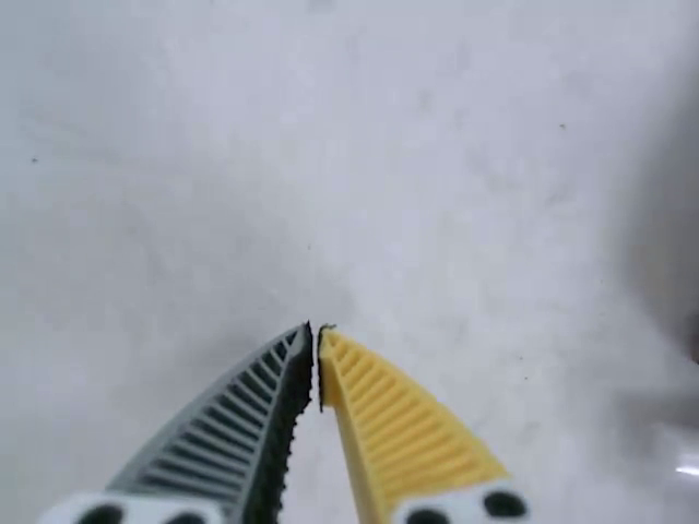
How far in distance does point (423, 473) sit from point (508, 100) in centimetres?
10.7

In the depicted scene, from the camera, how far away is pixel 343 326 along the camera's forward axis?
0.14m

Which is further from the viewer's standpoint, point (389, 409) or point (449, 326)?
point (449, 326)

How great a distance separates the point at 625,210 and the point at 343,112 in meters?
0.09

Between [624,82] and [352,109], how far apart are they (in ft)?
0.26

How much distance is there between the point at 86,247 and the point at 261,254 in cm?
5.0

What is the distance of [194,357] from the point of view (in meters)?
0.14

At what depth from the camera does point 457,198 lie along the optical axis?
143 millimetres

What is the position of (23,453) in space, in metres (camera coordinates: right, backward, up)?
(-0.094, -0.141, -0.054)

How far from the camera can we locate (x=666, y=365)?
0.15m

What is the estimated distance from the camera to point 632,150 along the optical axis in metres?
0.14

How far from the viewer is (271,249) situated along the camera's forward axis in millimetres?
142

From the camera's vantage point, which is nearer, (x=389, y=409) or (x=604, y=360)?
(x=389, y=409)

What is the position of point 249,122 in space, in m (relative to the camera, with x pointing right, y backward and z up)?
(-0.029, -0.142, 0.041)

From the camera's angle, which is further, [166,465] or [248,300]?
[248,300]

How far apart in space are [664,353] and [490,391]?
53mm

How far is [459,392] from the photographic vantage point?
0.14 metres

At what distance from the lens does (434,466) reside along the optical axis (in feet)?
0.29

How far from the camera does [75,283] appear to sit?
5.55 inches

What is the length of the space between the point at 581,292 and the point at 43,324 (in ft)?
0.51

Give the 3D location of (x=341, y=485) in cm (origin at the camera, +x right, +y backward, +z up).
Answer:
(-0.3, -14.3, -6.3)
